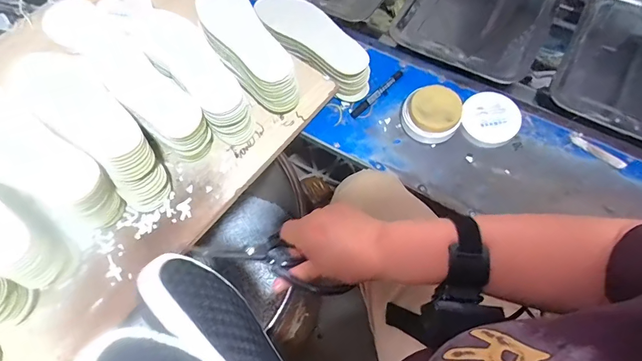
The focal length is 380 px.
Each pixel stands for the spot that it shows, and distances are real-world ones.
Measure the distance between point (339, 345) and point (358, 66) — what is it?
0.803 meters

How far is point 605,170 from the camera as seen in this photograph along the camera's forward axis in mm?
673

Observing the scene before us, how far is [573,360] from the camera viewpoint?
0.214 m

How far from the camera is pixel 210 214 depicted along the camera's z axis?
0.605m

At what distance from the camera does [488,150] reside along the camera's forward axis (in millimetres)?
692

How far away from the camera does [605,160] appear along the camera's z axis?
0.680 metres

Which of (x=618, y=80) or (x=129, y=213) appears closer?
(x=129, y=213)

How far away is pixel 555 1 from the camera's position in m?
0.857

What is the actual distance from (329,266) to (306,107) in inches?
14.91

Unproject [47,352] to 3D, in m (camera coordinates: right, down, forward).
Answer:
(-0.381, 0.239, 0.526)

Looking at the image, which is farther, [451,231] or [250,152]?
[250,152]

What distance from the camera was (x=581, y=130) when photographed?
26.91 inches

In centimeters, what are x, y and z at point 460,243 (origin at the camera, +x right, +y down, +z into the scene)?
(12.8, 5.8, 34.8)

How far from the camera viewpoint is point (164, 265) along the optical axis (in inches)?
13.44

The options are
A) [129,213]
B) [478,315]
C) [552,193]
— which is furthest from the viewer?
[552,193]

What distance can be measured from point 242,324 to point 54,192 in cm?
36.8

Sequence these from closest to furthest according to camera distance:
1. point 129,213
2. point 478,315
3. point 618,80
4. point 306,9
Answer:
point 478,315, point 129,213, point 306,9, point 618,80

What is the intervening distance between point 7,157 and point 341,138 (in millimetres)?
506

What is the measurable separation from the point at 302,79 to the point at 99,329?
514 millimetres

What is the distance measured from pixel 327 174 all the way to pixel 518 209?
61.9 cm

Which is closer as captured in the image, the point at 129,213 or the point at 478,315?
the point at 478,315

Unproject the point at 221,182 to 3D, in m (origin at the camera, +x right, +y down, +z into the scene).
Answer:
(-0.164, 0.003, 0.620)

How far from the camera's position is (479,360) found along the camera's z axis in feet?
0.822
